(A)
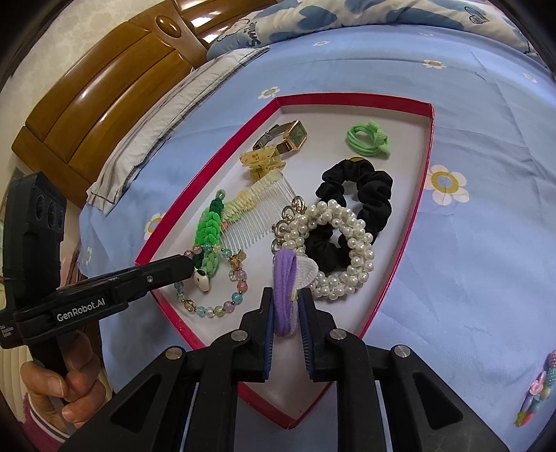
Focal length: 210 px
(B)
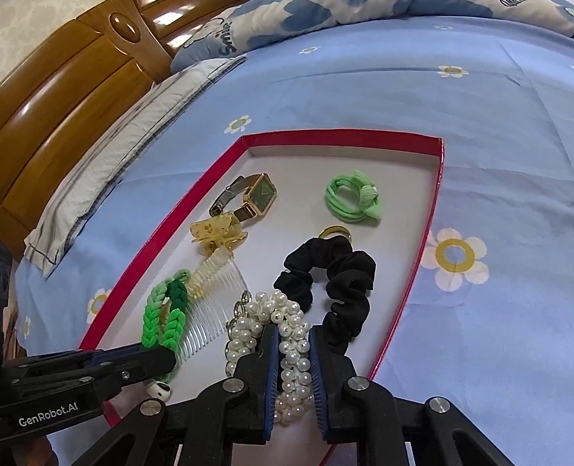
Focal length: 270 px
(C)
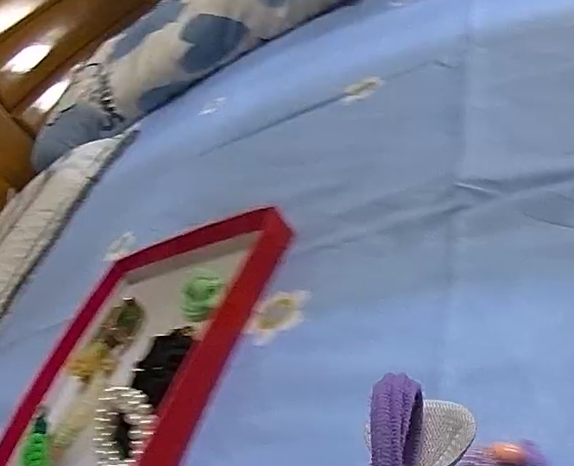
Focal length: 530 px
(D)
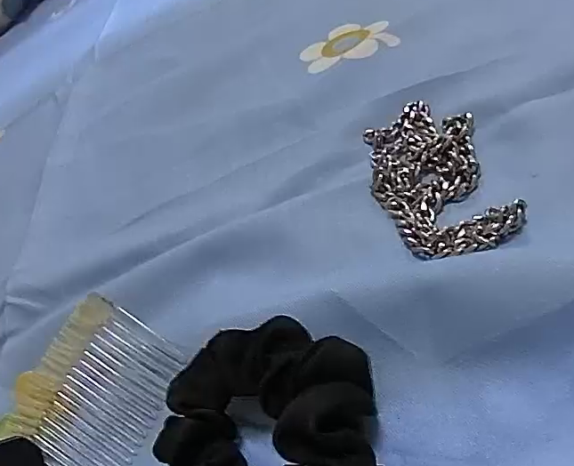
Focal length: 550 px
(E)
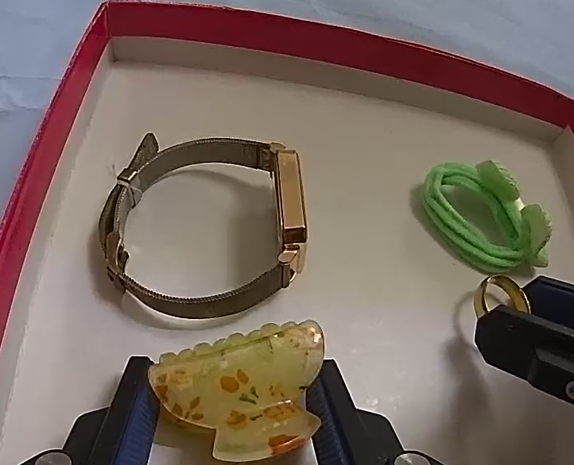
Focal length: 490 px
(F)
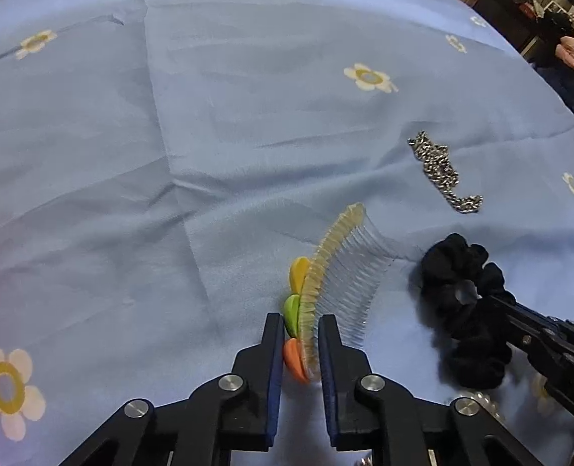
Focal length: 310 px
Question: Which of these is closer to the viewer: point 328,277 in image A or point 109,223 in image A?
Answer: point 328,277 in image A

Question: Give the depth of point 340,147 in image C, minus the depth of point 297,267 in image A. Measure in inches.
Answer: 13.2

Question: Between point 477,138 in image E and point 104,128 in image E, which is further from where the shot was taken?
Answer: point 477,138 in image E

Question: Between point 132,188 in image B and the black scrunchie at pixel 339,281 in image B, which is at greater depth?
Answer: point 132,188 in image B

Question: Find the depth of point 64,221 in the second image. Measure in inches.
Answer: 16.1

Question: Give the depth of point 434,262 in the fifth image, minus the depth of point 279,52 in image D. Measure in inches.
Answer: -4.7

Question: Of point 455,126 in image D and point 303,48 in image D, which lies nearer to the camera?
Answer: point 455,126 in image D

